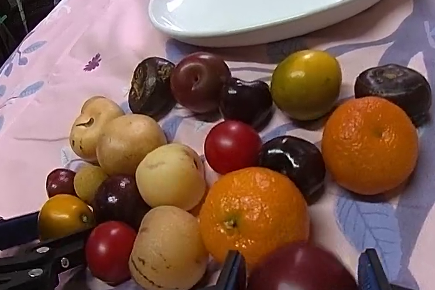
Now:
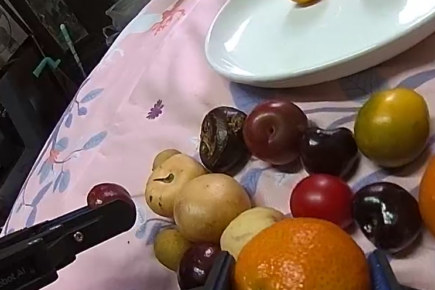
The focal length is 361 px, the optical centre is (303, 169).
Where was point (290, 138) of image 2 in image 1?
[212, 88]
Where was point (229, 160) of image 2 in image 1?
[155, 106]
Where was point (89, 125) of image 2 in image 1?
[27, 75]
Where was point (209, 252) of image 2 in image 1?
[123, 183]
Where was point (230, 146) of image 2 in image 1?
[157, 93]
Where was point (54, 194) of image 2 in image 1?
out of view
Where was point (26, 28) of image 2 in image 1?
out of view
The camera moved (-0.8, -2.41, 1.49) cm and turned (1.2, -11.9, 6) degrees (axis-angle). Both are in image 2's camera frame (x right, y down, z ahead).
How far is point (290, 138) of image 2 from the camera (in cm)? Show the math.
Match in image 1: (212, 88)
Lens distortion: too large to triangulate
Depth by eye: about 20.2 cm
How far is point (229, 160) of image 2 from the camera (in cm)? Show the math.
Match in image 1: (155, 106)
Lens distortion: too large to triangulate
Depth by eye: about 22.9 cm
